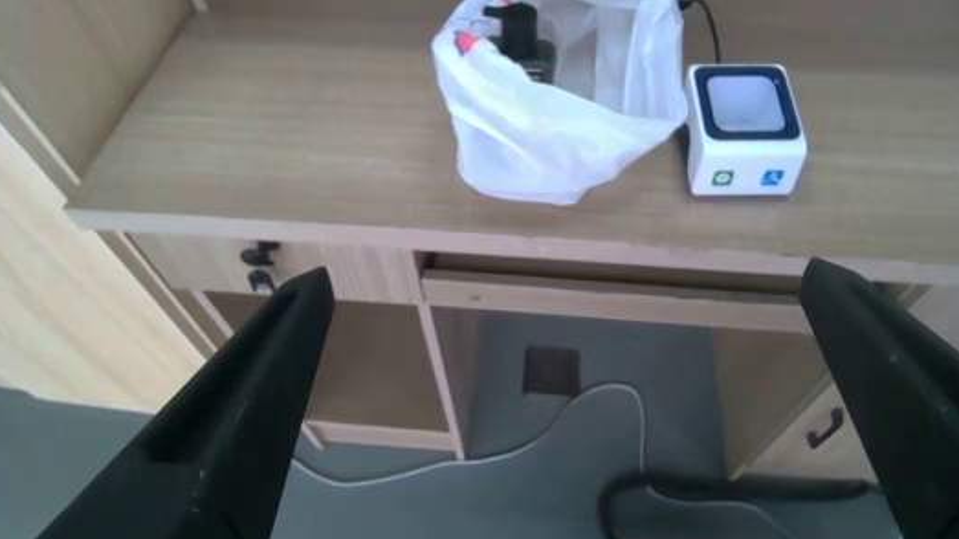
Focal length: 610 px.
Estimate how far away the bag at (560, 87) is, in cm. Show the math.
Physical size ~ 21.7 cm
Endpoints: (440, 87), (681, 87)
Apparent size = 681 - 440 = 241 px
Distance = focal length * physical size / apparent size = 610 * 21.7 / 241 = 54.9 cm
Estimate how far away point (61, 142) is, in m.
0.58
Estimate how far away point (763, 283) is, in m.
0.63
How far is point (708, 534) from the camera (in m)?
1.09
